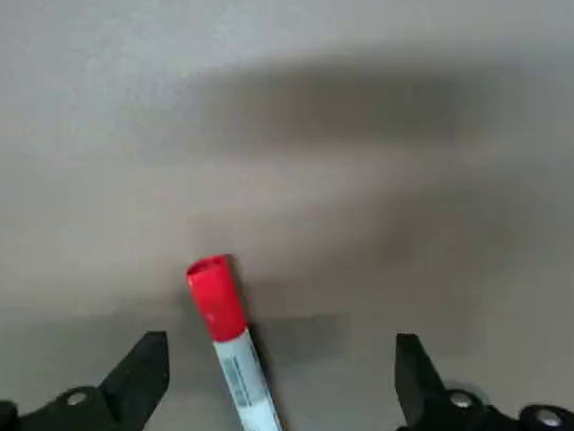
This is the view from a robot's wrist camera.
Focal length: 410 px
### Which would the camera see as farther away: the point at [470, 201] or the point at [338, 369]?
point at [338, 369]

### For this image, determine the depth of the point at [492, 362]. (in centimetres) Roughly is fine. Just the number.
17

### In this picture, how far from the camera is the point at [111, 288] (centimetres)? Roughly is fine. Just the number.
17

